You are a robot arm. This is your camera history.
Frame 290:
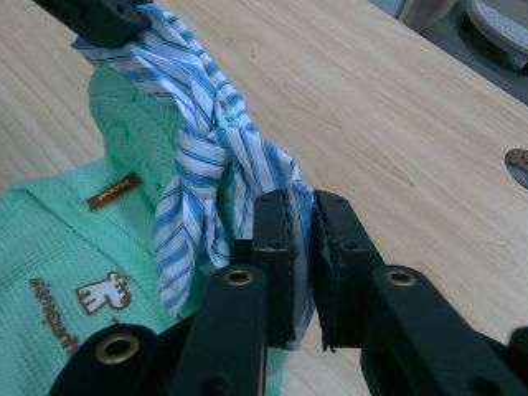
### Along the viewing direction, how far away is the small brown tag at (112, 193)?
Approximately 21.0 cm

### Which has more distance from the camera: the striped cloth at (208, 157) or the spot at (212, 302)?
The striped cloth at (208, 157)

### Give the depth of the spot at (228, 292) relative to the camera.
Approximately 6.4 cm

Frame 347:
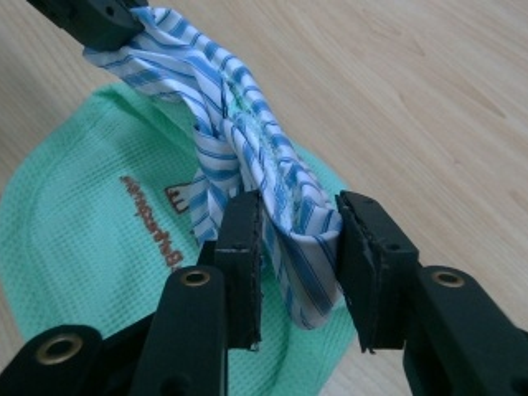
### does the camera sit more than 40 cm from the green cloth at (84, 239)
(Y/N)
N

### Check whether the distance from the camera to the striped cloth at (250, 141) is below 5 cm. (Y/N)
N

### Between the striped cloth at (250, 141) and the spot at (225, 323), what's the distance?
Approximately 5.3 cm

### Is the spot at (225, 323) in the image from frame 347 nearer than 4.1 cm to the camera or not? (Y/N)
N

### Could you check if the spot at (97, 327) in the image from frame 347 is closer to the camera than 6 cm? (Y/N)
N

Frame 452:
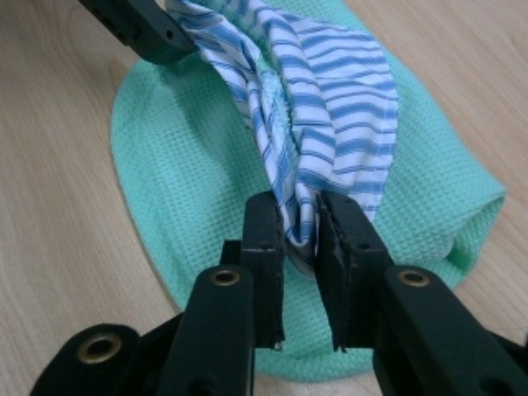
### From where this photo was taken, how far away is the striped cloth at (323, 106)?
Approximately 10.4 cm

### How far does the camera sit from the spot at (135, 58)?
Approximately 17.9 cm

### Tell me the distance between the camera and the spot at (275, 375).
Approximately 12.7 cm

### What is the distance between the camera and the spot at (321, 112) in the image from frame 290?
Approximately 28.7 cm

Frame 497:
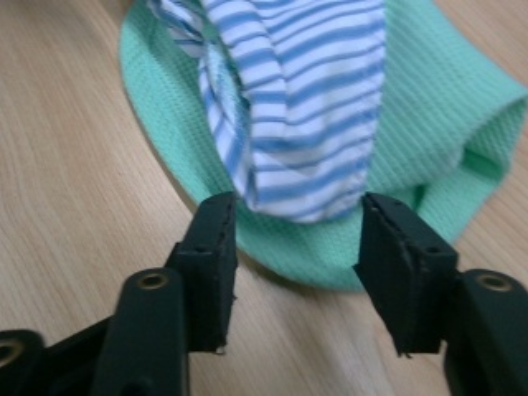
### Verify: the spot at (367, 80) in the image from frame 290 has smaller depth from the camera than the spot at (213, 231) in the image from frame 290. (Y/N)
N

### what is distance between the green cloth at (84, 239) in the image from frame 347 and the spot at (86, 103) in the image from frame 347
Approximately 8.3 cm

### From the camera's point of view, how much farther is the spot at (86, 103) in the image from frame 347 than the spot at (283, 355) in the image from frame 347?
Approximately 5.2 cm

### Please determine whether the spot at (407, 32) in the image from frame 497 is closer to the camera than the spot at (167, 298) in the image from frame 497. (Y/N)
N

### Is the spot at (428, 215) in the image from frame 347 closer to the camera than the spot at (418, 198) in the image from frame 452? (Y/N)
N

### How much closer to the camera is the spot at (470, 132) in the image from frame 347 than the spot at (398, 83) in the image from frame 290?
9.8 cm

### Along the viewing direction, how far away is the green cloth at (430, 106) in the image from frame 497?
Approximately 12.4 cm

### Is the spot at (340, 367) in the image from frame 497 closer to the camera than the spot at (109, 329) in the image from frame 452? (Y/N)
N

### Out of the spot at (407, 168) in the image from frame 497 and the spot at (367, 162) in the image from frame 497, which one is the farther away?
The spot at (407, 168) in the image from frame 497

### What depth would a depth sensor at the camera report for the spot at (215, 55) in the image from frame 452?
Approximately 12.1 cm

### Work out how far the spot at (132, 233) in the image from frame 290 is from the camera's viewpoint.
Approximately 20.1 cm

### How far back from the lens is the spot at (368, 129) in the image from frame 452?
Approximately 12.4 cm

